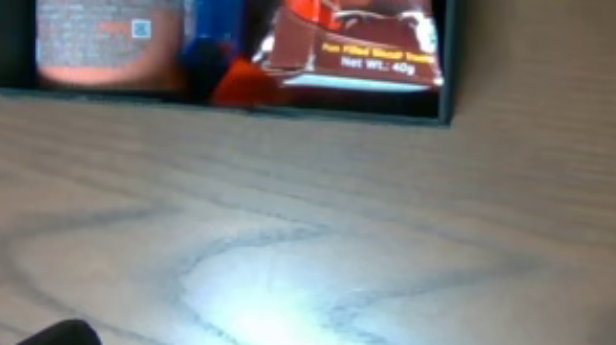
Query: Is the surface at (275, 5) more in the foreground than the surface at (162, 274)? Reply YES or NO.
Result: YES
Query: Give the depth of the surface at (612, 251) relative to the camera.
Result: ~34cm
Query: Looking at this photo, what's the depth of the surface at (369, 226)?
Result: ~36cm
Query: distance camera the surface at (612, 256)
Result: ~34cm
Query: Work out how far the surface at (359, 274) is from the camera's viewpoint.
Result: ~36cm
Query: Looking at this photo, what's the depth of the surface at (558, 226)?
Result: ~34cm
